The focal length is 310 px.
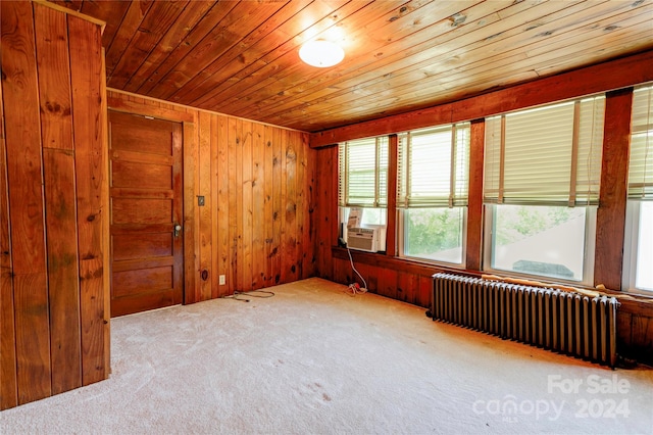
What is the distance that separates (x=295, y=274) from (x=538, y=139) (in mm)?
3499

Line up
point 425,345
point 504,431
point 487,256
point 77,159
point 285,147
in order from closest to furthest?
point 504,431 < point 77,159 < point 425,345 < point 487,256 < point 285,147

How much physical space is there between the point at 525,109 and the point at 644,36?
88 centimetres

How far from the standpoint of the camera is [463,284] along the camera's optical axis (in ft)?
9.87

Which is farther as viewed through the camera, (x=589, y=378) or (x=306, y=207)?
(x=306, y=207)

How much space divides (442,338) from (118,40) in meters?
3.40

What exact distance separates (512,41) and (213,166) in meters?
3.19

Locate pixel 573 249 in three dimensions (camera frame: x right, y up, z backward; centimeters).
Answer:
(216, -28, -266)

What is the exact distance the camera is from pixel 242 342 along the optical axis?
8.70 feet

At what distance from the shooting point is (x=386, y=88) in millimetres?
2863

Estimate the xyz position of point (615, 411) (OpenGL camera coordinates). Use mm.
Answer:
(1694, -1132, -1788)

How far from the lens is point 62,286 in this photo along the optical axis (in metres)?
1.88

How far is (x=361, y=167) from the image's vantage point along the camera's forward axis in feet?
14.2

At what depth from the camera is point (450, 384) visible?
6.68 feet

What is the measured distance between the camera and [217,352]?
246 cm

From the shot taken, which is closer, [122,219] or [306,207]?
[122,219]

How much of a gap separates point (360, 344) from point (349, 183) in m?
2.46

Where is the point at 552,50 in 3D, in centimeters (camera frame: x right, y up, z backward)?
(158, 117, -213)

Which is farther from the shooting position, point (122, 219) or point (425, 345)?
point (122, 219)

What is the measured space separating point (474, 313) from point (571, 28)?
232cm

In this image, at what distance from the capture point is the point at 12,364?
1755mm

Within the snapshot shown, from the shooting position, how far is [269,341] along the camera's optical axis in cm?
268

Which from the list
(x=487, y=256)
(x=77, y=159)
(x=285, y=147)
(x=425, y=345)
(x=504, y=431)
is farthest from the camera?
(x=285, y=147)
